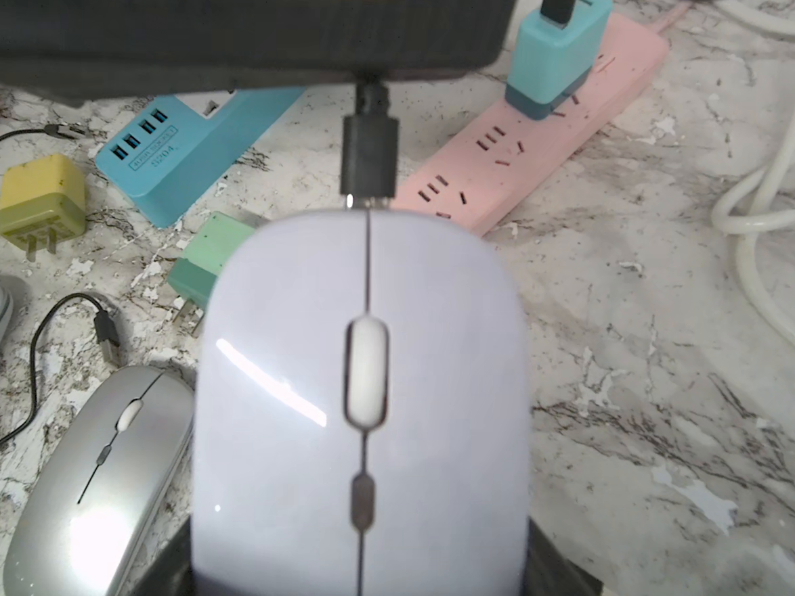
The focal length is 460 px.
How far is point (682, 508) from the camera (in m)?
0.190
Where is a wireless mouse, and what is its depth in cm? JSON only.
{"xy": [108, 471], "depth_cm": 20.2}
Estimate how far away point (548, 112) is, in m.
0.238
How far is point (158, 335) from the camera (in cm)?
25.1
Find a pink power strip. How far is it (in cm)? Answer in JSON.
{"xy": [497, 160], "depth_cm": 23.5}
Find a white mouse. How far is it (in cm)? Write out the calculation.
Position in the image: (361, 431)
Opposite edges: (193, 449), (527, 449)
Size in the image = 527 - 193 = 334 px
Actual size ≈ 5.2 cm
Distance = focal length × actual size / size in the image = 460 × 5.2 / 334 = 7.2 cm
